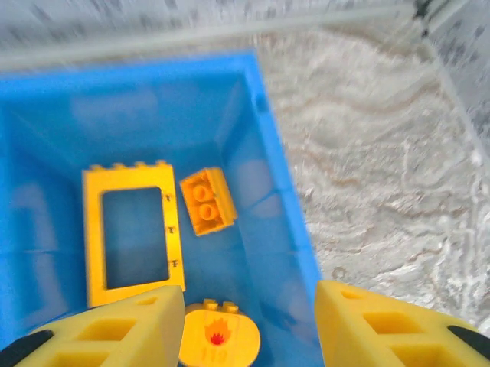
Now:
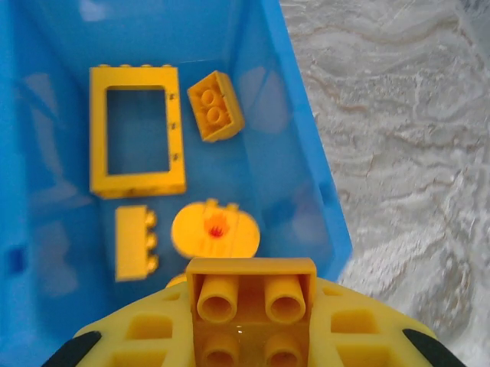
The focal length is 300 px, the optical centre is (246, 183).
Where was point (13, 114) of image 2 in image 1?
[18, 289]
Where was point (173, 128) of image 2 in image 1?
[171, 231]
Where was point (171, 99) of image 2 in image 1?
[167, 200]
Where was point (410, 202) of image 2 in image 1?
[402, 273]
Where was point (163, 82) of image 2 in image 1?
[158, 182]
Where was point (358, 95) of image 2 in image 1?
[350, 167]
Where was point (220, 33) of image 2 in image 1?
[217, 130]
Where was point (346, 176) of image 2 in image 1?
[341, 253]
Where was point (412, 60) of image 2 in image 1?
[399, 127]
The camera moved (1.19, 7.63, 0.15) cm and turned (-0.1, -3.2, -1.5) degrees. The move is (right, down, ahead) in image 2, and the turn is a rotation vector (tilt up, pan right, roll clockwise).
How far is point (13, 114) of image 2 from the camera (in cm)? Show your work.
Match in image 1: (18, 289)
Lens distortion: small
Without the rotation = (18, 289) rotated by (0.1, 3.2, 1.5) degrees = (41, 279)
Disparity in y = 279 − 114 = 165 px
Pixels from centre = 279 − 183 = 96 px
Depth = (focal length × move down − pixels from centre × move ahead) / disparity = (300 × 7.63 − 96 × 0.15) / 165 = (2289 − 14.4) / 165 = 2274.6 / 165 = 13.8 cm
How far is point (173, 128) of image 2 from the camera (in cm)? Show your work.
Match in image 1: (171, 231)
Lens distortion: small
Without the rotation = (171, 231) rotated by (0.1, 3.2, 1.5) degrees = (187, 228)
Disparity in y = 228 − 128 = 100 px
Pixels from centre = 228 − 183 = 45 px
Depth = (focal length × move down − pixels from centre × move ahead) / disparity = (300 × 7.63 − 45 × 0.15) / 100 = (2289 − 6.75) / 100 = 2282.25 / 100 = 22.8 cm
